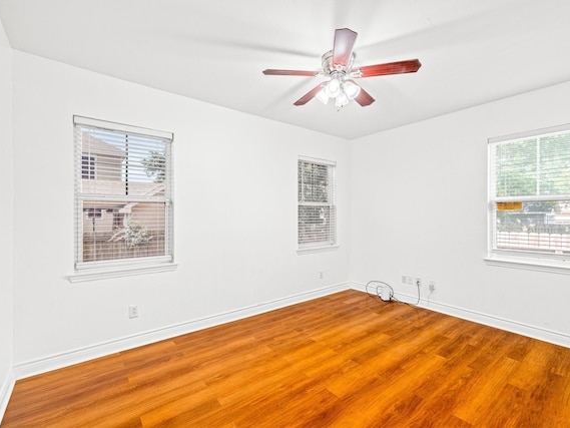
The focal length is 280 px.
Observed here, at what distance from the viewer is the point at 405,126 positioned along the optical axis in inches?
157

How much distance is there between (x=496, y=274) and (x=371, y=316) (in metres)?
1.49

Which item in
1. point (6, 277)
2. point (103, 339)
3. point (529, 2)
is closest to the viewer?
point (529, 2)

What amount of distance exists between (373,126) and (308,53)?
2.17m

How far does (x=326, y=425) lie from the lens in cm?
170

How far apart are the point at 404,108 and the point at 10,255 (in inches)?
158

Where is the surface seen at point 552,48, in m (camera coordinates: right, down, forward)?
(2.07, -1.28, 2.12)

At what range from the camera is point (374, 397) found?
77.3 inches

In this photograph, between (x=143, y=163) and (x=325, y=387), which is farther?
(x=143, y=163)

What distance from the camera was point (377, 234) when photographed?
4.36 metres

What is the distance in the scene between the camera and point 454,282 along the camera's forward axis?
137 inches

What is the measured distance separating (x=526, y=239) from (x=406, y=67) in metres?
2.47

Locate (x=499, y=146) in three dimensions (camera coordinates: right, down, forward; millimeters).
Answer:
(2460, -770, 3155)

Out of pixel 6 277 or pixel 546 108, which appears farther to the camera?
pixel 546 108

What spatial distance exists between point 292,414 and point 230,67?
270 cm

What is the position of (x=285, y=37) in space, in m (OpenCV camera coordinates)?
(0.00, -1.27, 2.01)

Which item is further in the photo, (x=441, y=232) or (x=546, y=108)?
(x=441, y=232)

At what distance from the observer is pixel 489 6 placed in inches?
66.7

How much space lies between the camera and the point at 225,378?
2.19m

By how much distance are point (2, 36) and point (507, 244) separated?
484cm

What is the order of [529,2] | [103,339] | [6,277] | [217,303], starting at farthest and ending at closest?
1. [217,303]
2. [103,339]
3. [6,277]
4. [529,2]

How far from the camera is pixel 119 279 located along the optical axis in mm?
2639

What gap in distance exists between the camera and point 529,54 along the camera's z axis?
221 cm
